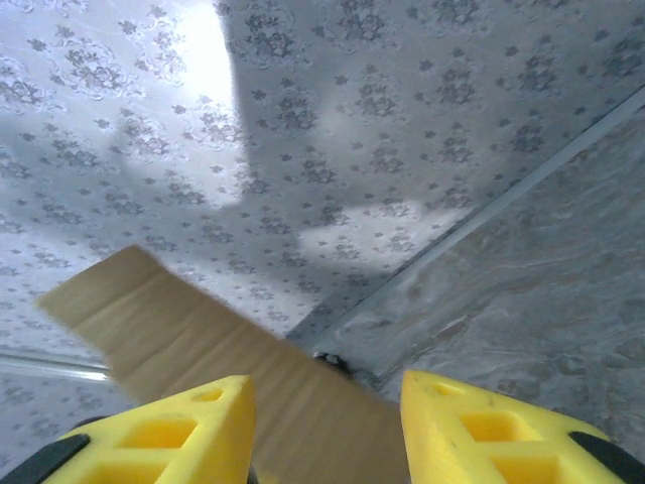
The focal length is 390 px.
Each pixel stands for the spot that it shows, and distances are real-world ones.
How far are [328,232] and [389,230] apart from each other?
93mm

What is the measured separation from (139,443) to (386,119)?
0.43 meters

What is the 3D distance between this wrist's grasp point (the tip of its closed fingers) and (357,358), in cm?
61.8

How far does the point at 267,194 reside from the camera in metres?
0.52

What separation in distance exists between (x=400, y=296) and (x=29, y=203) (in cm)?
54.0

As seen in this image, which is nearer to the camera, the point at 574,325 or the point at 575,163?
the point at 574,325

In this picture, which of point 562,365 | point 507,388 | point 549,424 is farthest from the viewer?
point 507,388

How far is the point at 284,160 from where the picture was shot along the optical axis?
48.1 cm

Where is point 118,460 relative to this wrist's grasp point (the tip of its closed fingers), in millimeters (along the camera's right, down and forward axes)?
(-32, -2, -34)

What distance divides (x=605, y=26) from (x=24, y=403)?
110.8 cm

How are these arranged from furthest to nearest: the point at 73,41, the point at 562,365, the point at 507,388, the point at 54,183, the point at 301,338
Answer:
1. the point at 301,338
2. the point at 54,183
3. the point at 507,388
4. the point at 562,365
5. the point at 73,41

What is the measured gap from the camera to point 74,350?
83.1cm

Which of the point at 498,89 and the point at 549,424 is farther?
the point at 498,89

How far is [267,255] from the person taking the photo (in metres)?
0.62

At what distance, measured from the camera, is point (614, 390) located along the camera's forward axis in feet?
1.17

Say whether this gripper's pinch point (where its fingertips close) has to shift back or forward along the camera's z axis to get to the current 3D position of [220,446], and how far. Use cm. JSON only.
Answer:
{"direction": "back", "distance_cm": 2.6}

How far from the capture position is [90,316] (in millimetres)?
157

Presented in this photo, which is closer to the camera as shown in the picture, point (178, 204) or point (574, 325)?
point (574, 325)

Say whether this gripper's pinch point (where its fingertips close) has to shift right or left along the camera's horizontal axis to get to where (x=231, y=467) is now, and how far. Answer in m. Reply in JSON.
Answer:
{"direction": "left", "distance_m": 0.019}

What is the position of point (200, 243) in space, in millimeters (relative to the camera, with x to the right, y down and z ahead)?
(-185, 2, 589)

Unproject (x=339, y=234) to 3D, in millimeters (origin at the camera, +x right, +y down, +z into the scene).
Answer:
(23, -12, 596)

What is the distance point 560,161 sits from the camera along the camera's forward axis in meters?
0.49

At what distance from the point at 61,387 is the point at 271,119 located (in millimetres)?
786

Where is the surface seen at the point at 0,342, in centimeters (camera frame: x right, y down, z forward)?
(-64.7, 20.0, 78.0)

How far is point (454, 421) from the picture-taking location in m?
0.07

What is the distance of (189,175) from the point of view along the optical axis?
0.49m

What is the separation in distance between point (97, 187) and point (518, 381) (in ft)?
1.81
